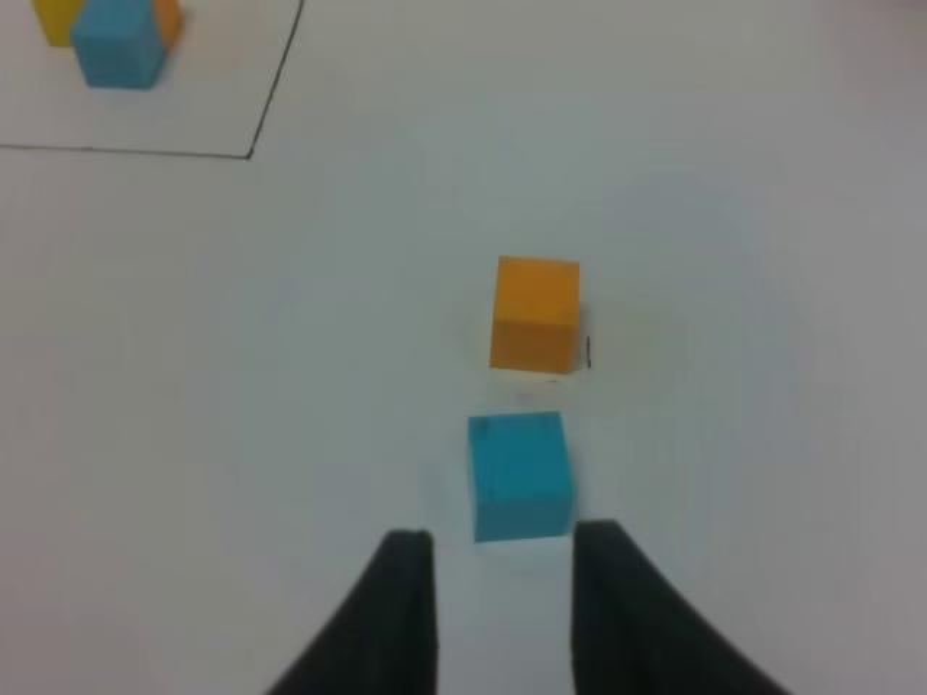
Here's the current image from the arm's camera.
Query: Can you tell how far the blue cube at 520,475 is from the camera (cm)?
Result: 36
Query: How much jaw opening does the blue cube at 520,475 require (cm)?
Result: 4
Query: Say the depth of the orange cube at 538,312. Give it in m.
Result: 0.41
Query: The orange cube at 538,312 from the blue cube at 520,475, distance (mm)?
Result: 84
